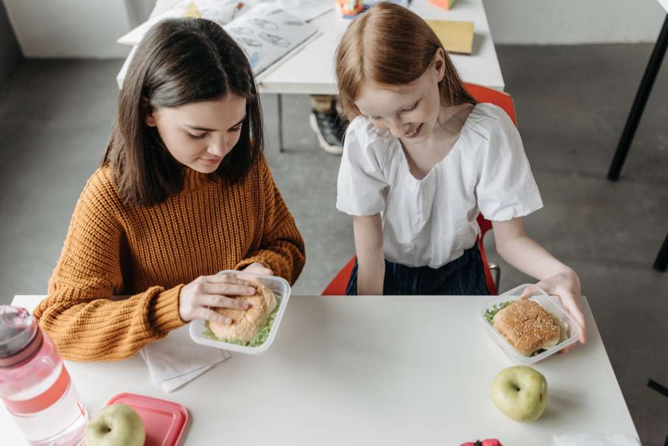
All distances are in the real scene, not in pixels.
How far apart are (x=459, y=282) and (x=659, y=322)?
1072 millimetres

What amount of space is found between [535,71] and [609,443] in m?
2.72

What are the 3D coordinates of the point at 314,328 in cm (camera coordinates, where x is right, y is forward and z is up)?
(-4, 114, -20)

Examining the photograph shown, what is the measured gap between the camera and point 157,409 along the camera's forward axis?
1.01 metres

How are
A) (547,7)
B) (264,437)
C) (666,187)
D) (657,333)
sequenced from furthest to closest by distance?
(547,7)
(666,187)
(657,333)
(264,437)

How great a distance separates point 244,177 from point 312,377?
1.46ft

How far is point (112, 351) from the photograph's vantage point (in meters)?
1.05

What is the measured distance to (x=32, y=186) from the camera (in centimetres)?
263

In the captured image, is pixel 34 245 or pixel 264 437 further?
pixel 34 245

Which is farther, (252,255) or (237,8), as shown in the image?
(237,8)

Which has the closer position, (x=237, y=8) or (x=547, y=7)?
(x=237, y=8)

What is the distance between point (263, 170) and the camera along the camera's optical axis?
4.29ft

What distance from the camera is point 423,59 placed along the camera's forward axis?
1127 millimetres

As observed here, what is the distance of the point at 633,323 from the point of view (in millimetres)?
2137

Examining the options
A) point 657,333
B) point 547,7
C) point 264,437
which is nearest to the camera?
point 264,437

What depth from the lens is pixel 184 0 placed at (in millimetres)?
2121

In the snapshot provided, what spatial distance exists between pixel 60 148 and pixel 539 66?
2.53 m

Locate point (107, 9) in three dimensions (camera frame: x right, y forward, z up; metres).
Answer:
(-1.19, 3.17, 1.13)

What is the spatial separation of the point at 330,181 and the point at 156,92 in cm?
169

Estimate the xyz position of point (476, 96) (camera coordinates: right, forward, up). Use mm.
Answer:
(355, 1496, 316)

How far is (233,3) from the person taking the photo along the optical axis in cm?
211

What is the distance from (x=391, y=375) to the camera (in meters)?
1.06

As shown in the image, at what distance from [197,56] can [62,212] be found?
1.80 metres
